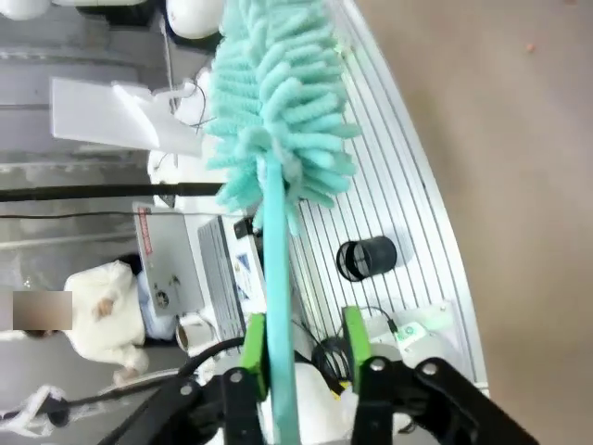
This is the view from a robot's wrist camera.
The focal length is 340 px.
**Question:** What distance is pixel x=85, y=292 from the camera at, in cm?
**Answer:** 131.3 cm

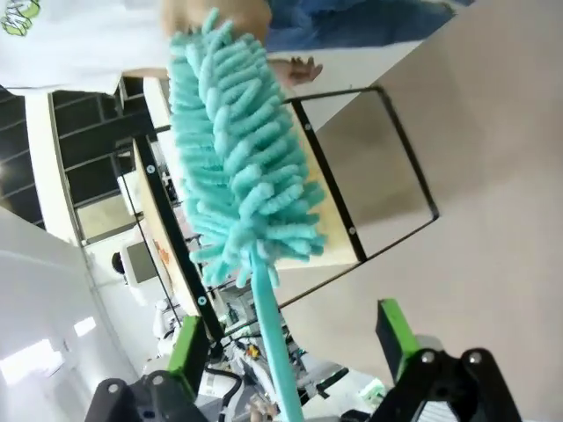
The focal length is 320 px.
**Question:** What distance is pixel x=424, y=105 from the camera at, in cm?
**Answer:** 40.3 cm

